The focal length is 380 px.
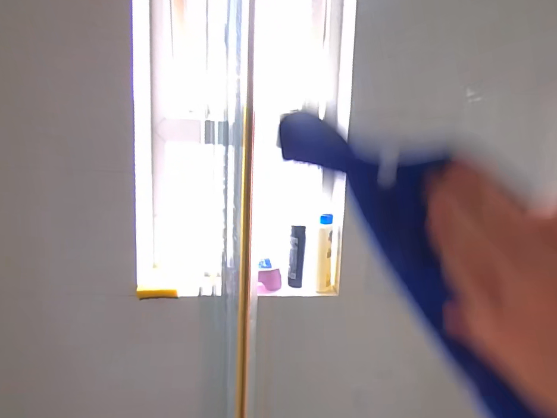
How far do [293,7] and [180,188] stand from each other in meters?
0.63

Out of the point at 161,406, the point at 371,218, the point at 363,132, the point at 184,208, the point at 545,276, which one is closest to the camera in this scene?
the point at 545,276

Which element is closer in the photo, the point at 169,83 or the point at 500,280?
the point at 500,280

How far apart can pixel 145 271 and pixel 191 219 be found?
20.5 centimetres

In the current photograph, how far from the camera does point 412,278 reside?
0.800 feet

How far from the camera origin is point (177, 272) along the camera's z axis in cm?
113.8

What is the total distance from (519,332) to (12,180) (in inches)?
48.74

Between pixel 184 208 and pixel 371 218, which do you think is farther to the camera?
pixel 184 208

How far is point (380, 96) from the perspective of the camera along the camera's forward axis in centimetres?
84.1

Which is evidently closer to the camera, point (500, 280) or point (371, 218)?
point (500, 280)

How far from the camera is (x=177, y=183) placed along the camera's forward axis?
1.11 meters

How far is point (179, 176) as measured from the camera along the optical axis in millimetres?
1112

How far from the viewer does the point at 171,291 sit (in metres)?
0.94

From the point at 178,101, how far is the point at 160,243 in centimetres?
40.6

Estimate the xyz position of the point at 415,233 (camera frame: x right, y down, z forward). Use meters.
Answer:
(0.089, 0.016, 0.241)

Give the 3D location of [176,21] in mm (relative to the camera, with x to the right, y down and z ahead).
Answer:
(-277, -509, 1038)

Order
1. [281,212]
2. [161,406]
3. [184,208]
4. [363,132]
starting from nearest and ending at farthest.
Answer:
[363,132], [281,212], [184,208], [161,406]

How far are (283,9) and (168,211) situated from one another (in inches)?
26.85

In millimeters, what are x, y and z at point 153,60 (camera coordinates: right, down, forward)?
(-339, -402, 1037)

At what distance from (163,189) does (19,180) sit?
0.40 meters

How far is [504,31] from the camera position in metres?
0.66

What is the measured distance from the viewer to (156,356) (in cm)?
132.1

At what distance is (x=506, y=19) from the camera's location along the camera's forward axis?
0.66 meters
